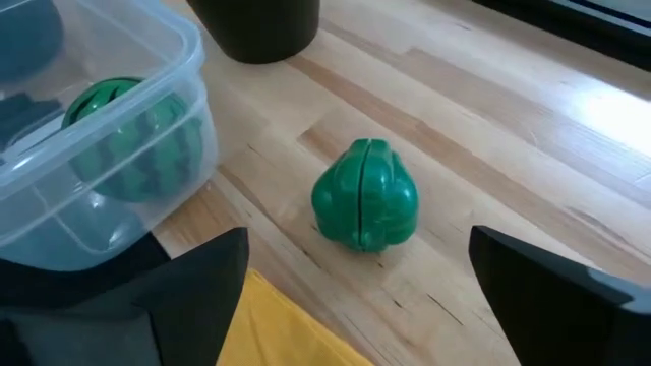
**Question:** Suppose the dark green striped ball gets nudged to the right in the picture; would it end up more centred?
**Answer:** Yes.

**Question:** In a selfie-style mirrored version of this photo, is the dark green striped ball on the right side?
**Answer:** Yes.

